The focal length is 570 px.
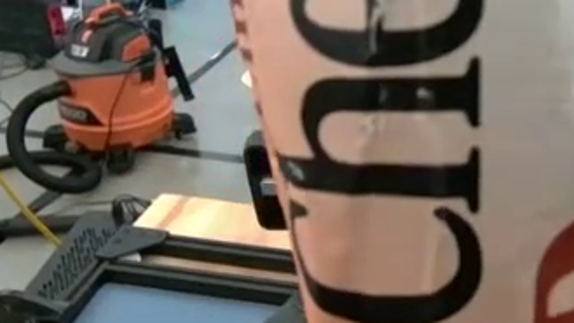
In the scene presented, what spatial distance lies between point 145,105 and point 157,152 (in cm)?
24.2

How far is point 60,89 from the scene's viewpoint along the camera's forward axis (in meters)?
2.45

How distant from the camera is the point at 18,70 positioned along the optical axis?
3.52 m

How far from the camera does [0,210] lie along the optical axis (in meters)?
2.29

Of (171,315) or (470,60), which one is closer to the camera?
(470,60)

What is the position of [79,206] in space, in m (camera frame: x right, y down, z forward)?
(-0.776, 0.173, 2.302)

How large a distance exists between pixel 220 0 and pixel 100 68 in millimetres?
2481

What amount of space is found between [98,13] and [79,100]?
0.39m

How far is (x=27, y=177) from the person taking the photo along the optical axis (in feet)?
7.83

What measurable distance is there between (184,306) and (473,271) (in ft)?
1.91

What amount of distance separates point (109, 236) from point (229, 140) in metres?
2.04

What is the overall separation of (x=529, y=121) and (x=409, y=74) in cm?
1.2

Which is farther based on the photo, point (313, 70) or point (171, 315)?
point (171, 315)

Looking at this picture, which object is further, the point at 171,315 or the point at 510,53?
the point at 171,315

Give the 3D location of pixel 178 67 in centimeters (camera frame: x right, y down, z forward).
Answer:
(-47.3, -42.4, 265.3)

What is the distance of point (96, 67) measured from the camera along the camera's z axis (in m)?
2.41

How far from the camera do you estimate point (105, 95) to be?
2395 mm

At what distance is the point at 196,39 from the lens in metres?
3.87

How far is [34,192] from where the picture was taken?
94.06 inches

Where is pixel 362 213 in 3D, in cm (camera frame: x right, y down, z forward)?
(0.8, 0.5, 5.6)

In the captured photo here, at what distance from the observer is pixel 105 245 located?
0.68 meters
